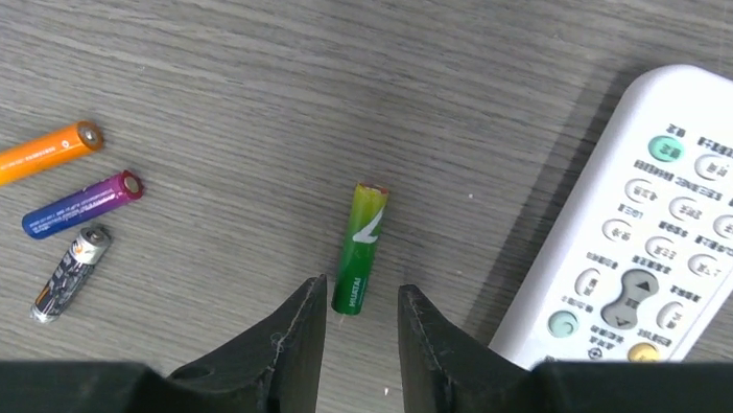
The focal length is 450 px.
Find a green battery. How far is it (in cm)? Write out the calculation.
Pixel: (371, 196)
Endpoints: (344, 314), (373, 185)
Size in pixels = √((373 - 344)² + (314 - 185)²) = 132 px
Actual size ≈ 4.4 cm
Distance from the camera = focal length × actual size / size in pixels = 450 × 4.4 / 132 = 15.0 cm
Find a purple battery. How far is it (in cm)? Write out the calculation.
Pixel: (118, 190)
Endpoints: (25, 231), (140, 180)
Size in pixels = √((140 - 25)² + (231 - 180)²) = 126 px
Actual size ≈ 4.4 cm
Distance from the camera = focal length × actual size / size in pixels = 450 × 4.4 / 126 = 15.7 cm
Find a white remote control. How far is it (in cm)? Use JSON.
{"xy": [693, 180], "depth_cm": 11.4}
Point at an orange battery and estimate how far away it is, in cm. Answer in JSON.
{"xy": [2, 167], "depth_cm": 14.8}
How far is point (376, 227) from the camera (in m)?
0.141
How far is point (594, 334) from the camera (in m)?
0.128
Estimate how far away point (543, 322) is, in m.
0.130
